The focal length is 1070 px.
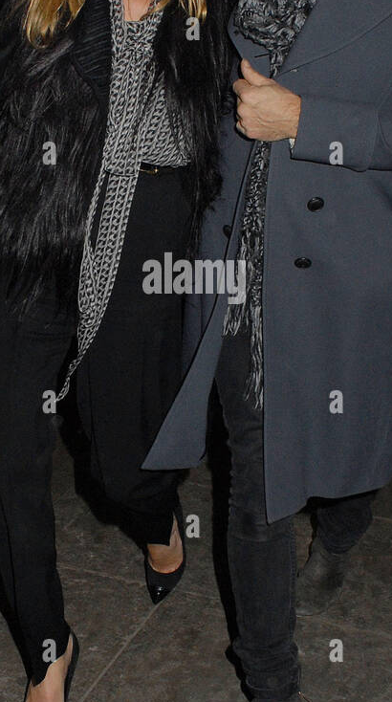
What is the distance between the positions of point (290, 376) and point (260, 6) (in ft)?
2.84

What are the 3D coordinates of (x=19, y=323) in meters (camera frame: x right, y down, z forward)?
(-0.43, -0.07, 2.58)

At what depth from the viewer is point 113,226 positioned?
258 centimetres

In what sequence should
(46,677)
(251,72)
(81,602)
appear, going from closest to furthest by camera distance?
(251,72) → (46,677) → (81,602)

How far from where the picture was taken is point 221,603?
3.44 meters

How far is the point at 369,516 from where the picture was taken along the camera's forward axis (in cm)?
335

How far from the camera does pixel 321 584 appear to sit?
3.43 m

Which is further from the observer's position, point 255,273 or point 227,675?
point 227,675

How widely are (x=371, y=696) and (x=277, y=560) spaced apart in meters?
0.66

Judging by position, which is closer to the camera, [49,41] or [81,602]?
[49,41]

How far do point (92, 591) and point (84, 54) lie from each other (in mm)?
1797

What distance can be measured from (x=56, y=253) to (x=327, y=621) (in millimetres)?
1540

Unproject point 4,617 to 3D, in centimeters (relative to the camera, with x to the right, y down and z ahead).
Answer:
(-59, 82, 333)

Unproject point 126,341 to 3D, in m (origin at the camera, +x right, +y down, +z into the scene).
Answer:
(-0.18, -0.02, 2.79)

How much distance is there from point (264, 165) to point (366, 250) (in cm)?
31

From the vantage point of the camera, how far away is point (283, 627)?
8.62 feet

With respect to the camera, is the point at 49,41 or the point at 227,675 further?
the point at 227,675

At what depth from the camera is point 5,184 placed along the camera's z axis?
255cm

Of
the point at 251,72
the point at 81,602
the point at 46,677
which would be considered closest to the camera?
the point at 251,72

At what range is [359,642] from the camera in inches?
128

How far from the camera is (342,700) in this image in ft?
9.78

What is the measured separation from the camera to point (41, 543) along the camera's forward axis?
2.69 m

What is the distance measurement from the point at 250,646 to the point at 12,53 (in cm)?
154
